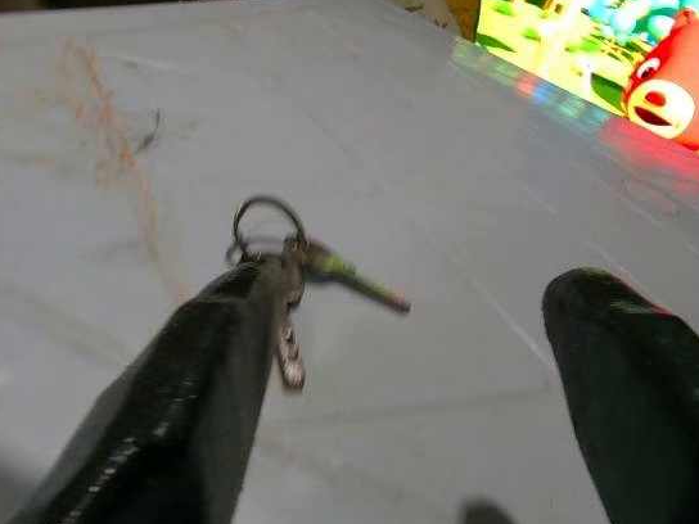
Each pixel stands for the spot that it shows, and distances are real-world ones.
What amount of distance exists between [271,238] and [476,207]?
13.0cm

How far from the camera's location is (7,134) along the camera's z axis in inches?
7.32

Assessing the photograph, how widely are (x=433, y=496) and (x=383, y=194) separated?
0.498ft

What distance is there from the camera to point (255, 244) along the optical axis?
180mm

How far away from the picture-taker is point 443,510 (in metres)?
0.119

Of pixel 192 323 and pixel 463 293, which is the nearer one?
pixel 192 323

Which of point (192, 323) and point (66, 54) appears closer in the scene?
point (192, 323)

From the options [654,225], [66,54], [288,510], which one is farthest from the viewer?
[654,225]

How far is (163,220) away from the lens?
0.570 ft

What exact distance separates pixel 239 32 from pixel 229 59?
2.80 inches

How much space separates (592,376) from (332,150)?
0.204 m

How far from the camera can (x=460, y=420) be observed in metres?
0.144

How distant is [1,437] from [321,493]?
0.064 meters

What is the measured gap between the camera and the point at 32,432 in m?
0.104

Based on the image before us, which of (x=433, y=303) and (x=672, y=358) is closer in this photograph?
(x=672, y=358)

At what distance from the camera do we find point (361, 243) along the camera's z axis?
20.1cm

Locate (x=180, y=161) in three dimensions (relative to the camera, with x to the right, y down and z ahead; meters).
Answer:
(-0.067, -0.040, 0.208)

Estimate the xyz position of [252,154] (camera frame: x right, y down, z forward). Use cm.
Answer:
(-4.3, -4.8, 23.3)

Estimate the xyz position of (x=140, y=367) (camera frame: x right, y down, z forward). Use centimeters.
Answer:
(-2.6, 1.3, 6.6)

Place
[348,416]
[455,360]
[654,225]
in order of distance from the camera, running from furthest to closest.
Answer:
[654,225] > [455,360] > [348,416]

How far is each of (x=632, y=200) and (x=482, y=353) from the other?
0.293 meters

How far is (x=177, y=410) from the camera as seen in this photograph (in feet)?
0.198

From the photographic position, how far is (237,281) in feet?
0.304
